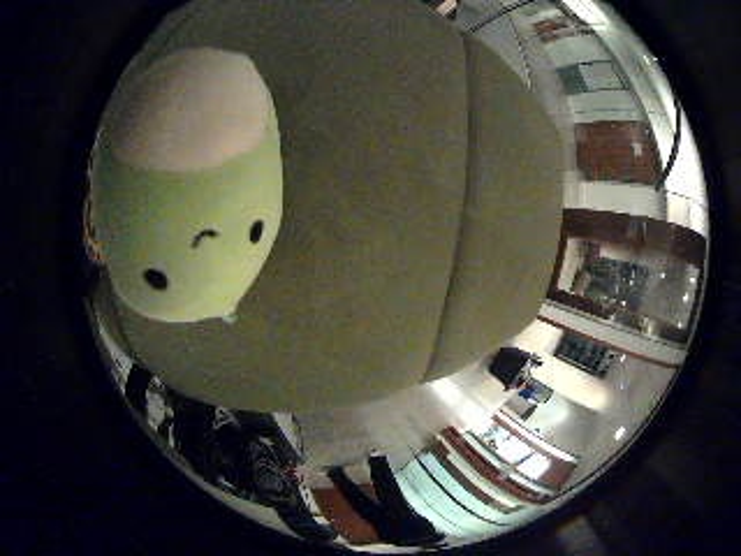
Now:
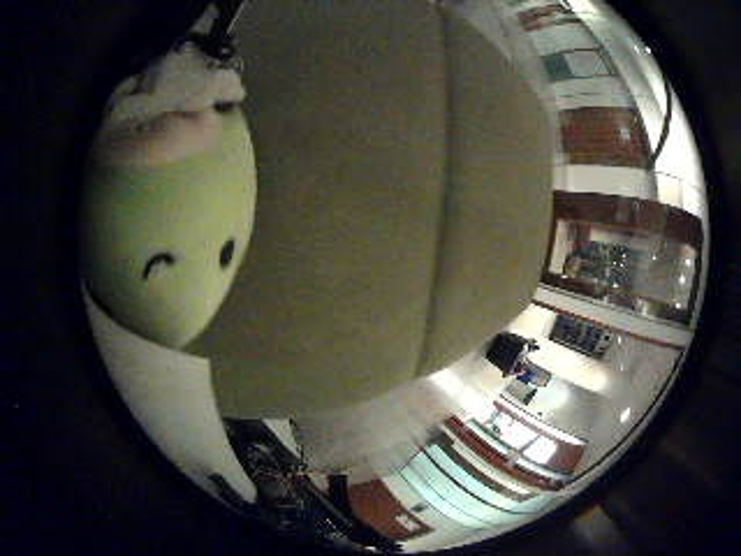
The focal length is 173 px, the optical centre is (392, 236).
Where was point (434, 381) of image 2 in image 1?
[435, 390]
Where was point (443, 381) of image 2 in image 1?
[444, 391]
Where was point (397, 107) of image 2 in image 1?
[426, 136]
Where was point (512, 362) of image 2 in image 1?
[515, 376]
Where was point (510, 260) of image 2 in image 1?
[518, 276]
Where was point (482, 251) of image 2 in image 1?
[493, 267]
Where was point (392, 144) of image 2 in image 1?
[421, 171]
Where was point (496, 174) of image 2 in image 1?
[510, 196]
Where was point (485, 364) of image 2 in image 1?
[486, 378]
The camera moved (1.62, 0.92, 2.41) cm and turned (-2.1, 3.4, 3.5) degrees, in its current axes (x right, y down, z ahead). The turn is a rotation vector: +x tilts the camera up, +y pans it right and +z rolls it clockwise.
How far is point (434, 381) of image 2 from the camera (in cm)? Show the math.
In image 1: (435, 390)
Lens distortion: too large to triangulate
Depth by eye ≈ 102.1 cm
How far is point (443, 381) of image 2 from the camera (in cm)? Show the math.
In image 1: (444, 391)
Lens distortion: too large to triangulate
Depth by eye ≈ 107.8 cm
